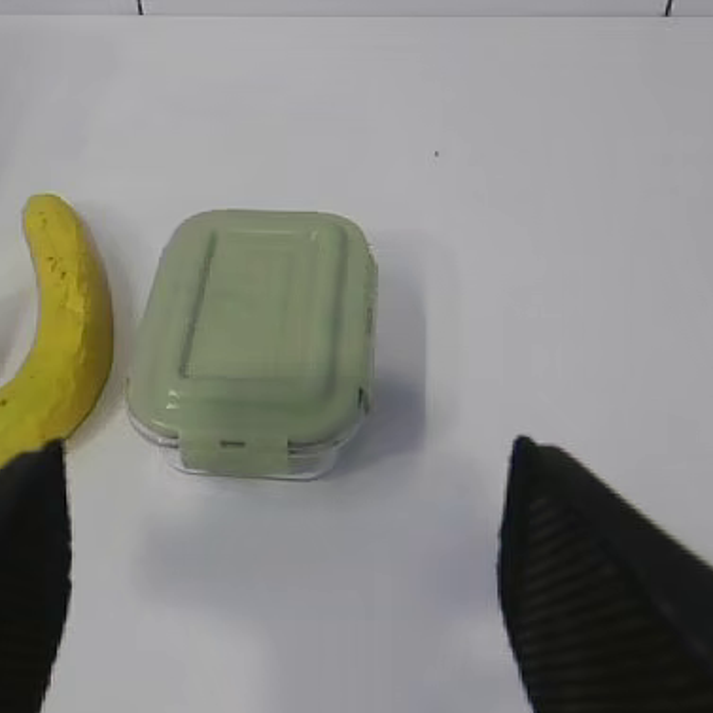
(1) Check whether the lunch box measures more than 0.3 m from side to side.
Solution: No.
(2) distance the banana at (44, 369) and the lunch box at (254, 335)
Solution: 0.103 m.
